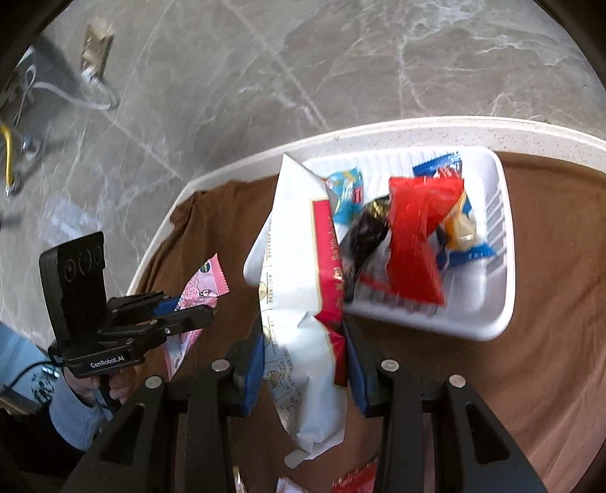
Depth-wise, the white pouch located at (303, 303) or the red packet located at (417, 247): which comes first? white pouch
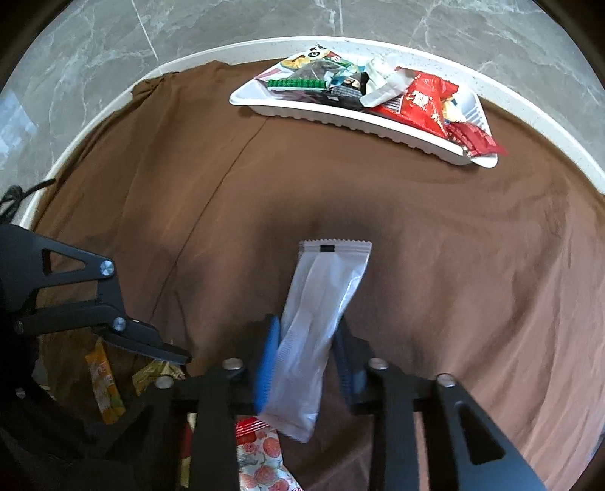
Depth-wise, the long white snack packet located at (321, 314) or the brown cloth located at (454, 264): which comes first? long white snack packet
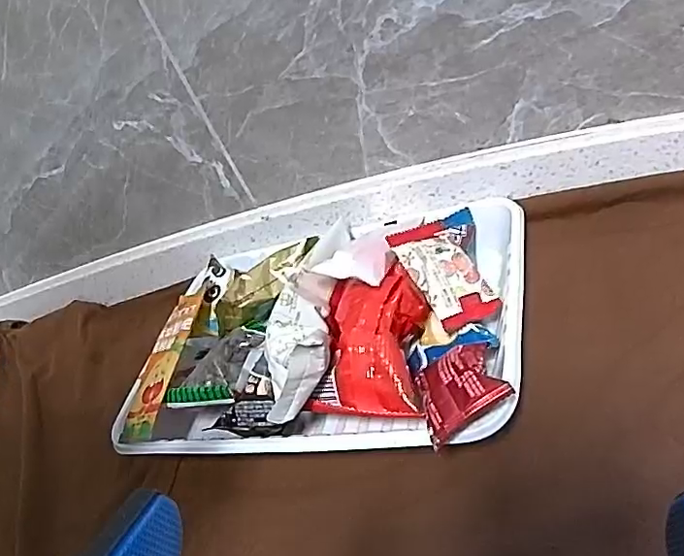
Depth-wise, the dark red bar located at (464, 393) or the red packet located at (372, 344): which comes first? dark red bar
